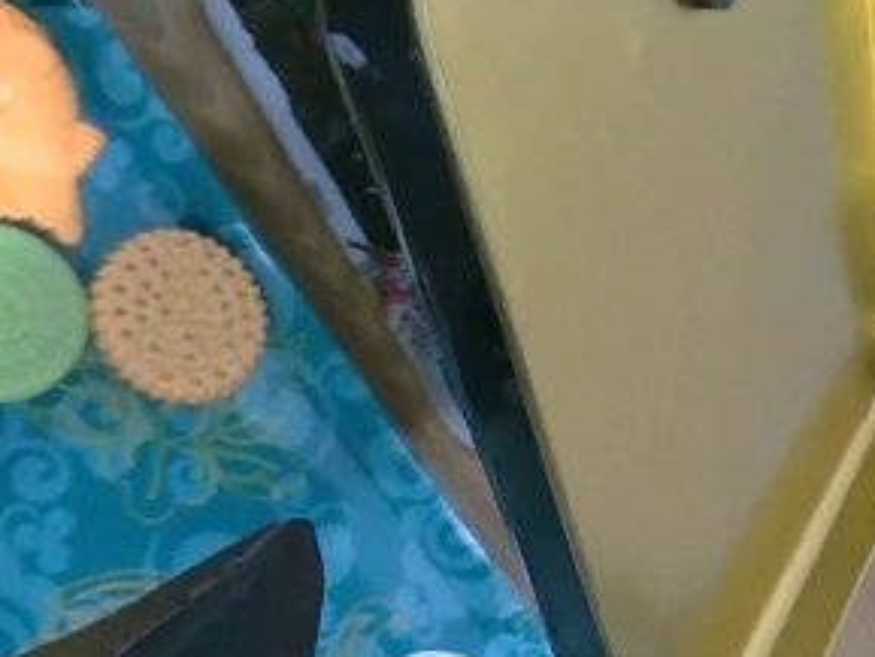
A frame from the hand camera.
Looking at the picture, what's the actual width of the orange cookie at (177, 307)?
About 46 millimeters.
